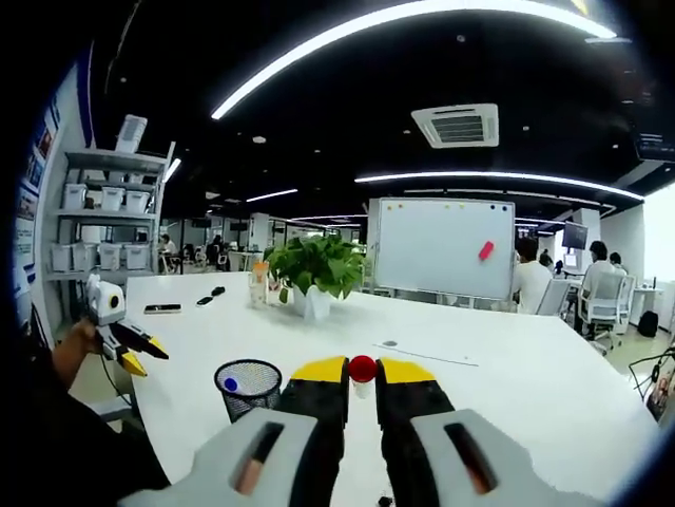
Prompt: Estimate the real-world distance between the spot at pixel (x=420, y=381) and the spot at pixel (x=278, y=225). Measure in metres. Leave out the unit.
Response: 5.59

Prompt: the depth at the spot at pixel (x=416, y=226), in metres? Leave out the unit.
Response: 1.37

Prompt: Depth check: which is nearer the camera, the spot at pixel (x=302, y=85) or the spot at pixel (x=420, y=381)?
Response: spot at pixel (x=420, y=381)

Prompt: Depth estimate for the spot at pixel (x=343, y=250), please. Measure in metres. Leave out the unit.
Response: 0.82

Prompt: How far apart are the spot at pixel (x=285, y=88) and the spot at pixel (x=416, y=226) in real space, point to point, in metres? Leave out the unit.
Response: 2.05

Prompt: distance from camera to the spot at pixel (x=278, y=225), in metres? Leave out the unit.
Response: 5.28

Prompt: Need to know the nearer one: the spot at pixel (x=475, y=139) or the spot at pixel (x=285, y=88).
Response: spot at pixel (x=285, y=88)

